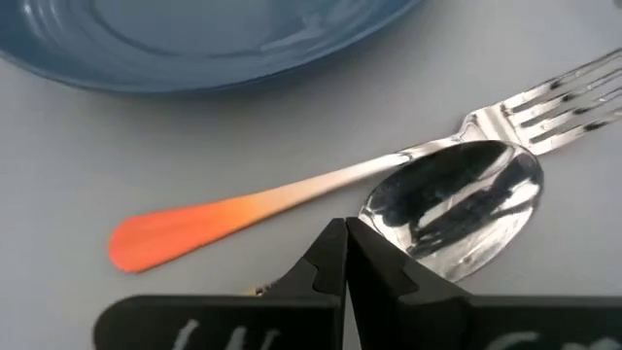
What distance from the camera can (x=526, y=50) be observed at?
0.134 m

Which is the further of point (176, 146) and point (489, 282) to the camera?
point (176, 146)

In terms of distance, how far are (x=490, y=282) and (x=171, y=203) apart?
11.9 centimetres

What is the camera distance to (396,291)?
60mm

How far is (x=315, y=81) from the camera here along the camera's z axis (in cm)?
13.8

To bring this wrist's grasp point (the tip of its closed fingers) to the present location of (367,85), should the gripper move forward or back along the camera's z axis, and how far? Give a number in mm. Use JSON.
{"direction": "forward", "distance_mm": 26}

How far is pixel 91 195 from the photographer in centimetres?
13.0

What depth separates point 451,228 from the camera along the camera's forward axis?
0.108m

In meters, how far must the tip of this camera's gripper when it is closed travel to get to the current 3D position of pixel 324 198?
0.016

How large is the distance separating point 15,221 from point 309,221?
122mm

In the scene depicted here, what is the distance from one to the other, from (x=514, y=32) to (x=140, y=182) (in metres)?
0.172

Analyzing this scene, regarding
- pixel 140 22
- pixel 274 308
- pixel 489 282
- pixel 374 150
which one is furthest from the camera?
pixel 140 22

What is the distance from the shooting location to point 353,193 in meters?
0.119

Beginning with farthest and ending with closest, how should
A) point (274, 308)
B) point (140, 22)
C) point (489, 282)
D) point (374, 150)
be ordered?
point (140, 22), point (374, 150), point (489, 282), point (274, 308)

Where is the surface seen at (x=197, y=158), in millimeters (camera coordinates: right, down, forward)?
(-47, -8, 131)

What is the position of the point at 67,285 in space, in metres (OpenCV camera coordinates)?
(-0.092, 0.041, 0.119)

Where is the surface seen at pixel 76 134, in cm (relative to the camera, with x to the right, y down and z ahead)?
(-10.5, -1.9, 14.1)

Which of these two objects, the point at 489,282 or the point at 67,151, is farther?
the point at 67,151

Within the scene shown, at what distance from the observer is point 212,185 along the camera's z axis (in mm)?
127

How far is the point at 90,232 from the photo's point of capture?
0.125 m

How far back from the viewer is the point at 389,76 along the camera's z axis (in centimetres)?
13.5

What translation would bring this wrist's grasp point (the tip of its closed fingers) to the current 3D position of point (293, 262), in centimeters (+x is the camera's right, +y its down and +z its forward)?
(-1.7, 1.2, 0.5)

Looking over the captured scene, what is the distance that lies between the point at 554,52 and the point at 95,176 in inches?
7.87

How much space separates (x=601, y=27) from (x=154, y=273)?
20.8cm

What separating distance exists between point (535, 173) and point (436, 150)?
34mm

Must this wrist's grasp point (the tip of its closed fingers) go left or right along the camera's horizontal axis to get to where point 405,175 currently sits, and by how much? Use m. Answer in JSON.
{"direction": "right", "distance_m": 0.023}

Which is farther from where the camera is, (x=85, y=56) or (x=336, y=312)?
(x=85, y=56)
